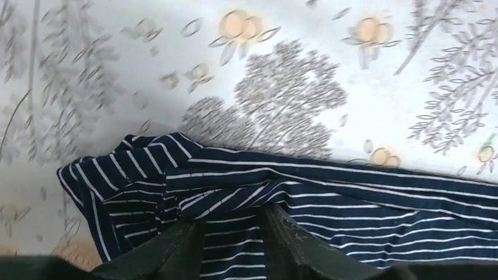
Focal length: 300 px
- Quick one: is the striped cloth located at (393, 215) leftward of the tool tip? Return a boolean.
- False
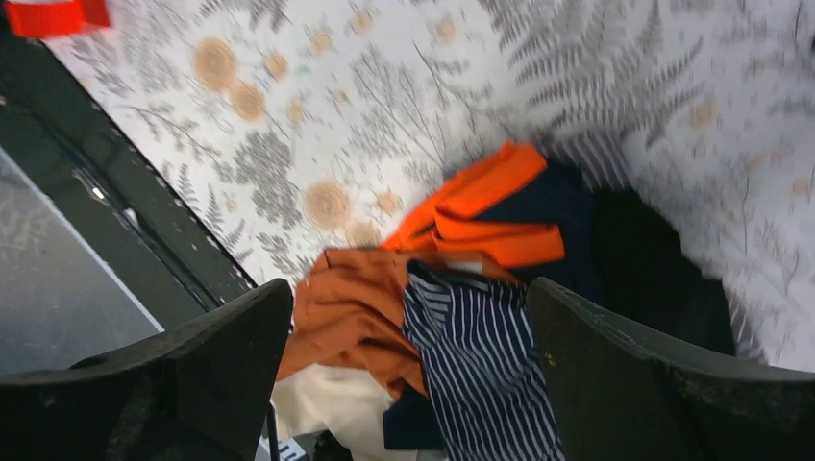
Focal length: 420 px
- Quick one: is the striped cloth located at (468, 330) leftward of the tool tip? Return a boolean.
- False
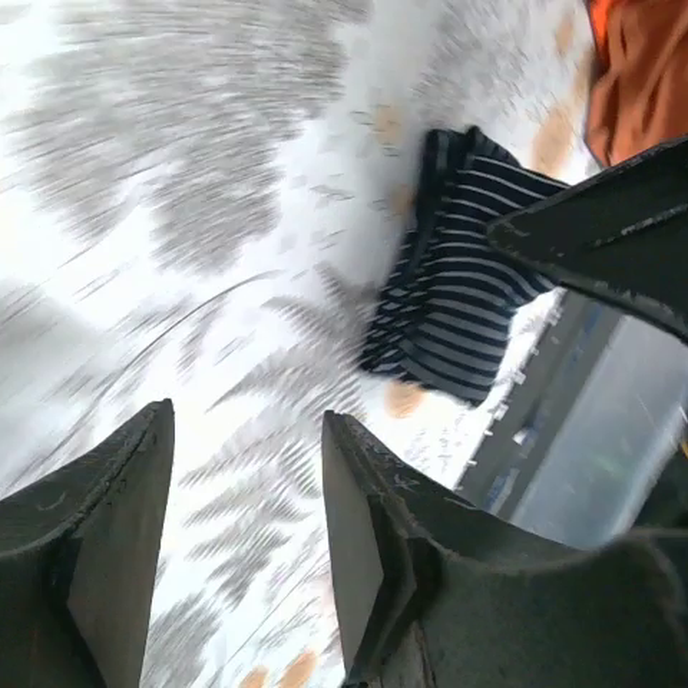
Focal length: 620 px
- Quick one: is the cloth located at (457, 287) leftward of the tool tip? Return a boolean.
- False
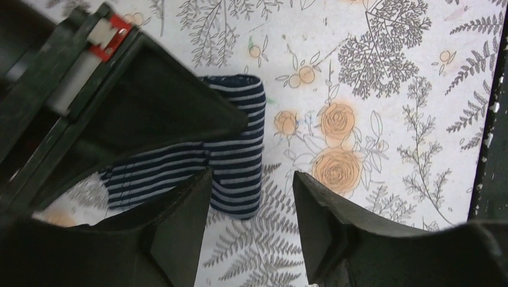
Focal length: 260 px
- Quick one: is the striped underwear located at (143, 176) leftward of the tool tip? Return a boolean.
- True
